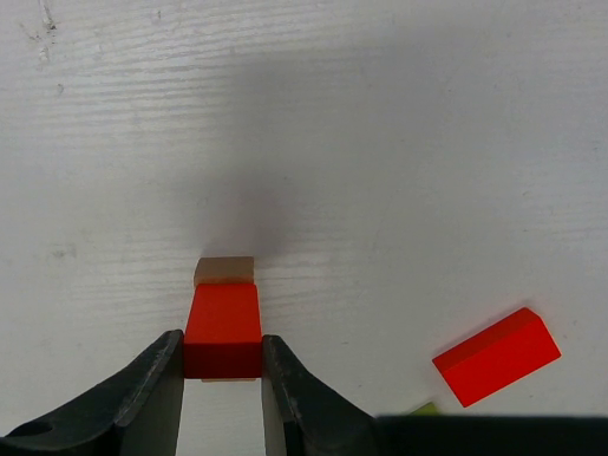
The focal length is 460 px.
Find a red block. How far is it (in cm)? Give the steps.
Location: (514, 347)
Edges: (449, 384), (545, 329)
Apparent size = √((545 − 449)² + (384 − 329)²) = 111 px
Real size ≈ 4.9 cm
Depth = focal length × real size ÷ apparent size = 460 × 4.9 ÷ 111 = 20.3 cm
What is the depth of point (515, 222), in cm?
19.8
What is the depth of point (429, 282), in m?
0.21
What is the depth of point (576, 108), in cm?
18.0
